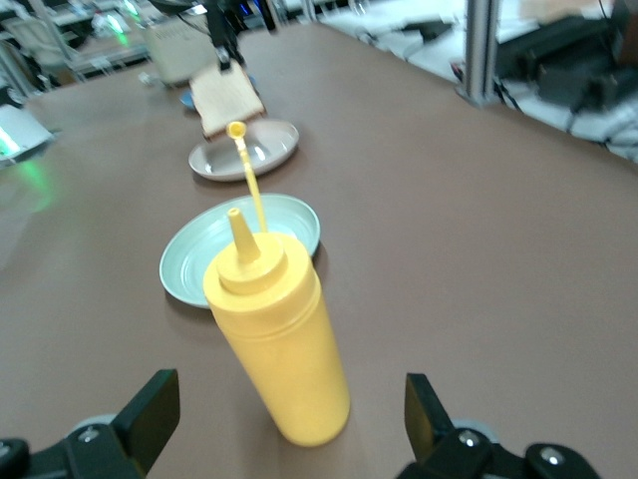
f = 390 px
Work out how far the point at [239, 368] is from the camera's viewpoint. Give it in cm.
35.8 centimeters
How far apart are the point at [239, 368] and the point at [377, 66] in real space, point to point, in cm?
85.4 centimeters
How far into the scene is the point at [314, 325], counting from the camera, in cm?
21.8 centimeters
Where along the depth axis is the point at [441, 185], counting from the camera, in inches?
20.6 inches
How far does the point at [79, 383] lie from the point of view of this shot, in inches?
15.0 inches
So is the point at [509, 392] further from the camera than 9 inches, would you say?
yep
